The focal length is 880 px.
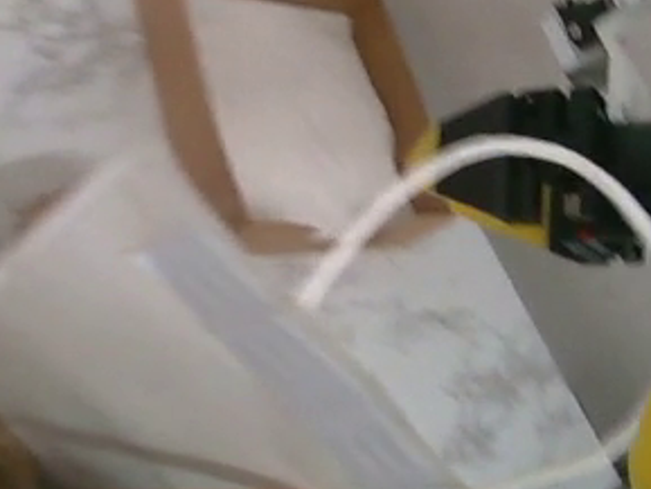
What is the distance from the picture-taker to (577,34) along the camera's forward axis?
45.1 centimetres

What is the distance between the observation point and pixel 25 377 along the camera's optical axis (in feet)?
1.205

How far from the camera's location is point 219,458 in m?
0.342

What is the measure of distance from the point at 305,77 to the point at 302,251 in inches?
5.76

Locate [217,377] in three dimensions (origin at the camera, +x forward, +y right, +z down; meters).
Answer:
(0.304, -0.037, 0.045)

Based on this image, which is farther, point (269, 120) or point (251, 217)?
point (269, 120)

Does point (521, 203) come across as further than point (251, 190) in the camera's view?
No

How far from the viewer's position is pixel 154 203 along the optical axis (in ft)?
0.798

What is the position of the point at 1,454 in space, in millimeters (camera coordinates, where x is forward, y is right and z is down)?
(400, -149, 97)

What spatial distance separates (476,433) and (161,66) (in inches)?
13.98

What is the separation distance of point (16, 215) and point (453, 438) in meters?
0.357

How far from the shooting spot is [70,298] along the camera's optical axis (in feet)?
1.009

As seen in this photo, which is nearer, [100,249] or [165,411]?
[100,249]

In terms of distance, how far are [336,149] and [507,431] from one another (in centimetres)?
25.0

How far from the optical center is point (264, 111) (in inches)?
25.22

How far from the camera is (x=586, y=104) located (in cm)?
41.7

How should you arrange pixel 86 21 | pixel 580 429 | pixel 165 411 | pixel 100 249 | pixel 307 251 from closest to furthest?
pixel 100 249
pixel 165 411
pixel 86 21
pixel 307 251
pixel 580 429

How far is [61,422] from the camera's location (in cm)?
38.0

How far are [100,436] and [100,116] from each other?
25.9 cm

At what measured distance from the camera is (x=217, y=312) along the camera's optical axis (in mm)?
274

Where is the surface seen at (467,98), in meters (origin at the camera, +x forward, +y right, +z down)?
(0.851, 0.132, -0.139)

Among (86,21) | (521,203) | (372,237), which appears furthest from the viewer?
(372,237)

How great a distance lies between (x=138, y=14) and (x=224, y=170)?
15.6 cm
